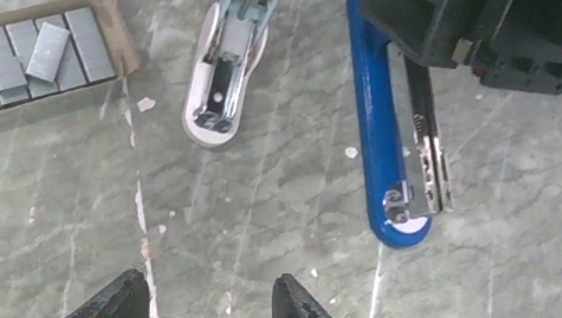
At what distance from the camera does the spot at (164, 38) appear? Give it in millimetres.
298 millimetres.

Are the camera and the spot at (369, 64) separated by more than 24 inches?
No.

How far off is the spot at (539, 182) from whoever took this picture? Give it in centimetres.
38.0 centimetres.

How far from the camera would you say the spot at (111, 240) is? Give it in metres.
0.267 metres.

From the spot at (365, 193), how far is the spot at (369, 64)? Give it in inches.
2.7 inches.

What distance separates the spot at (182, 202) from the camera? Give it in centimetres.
28.5 centimetres.

